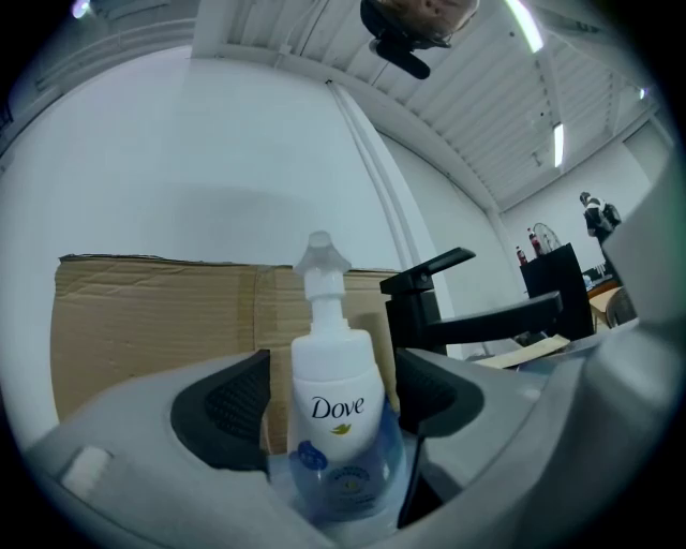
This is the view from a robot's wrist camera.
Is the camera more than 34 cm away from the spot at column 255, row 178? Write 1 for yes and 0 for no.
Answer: 0
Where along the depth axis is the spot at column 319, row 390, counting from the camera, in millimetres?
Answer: 62
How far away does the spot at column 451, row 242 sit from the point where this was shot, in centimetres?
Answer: 102.8
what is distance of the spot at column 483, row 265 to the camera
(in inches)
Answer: 50.5
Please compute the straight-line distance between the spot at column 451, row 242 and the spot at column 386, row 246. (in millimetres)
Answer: 1007
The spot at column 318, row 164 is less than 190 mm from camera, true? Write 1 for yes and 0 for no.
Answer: 0
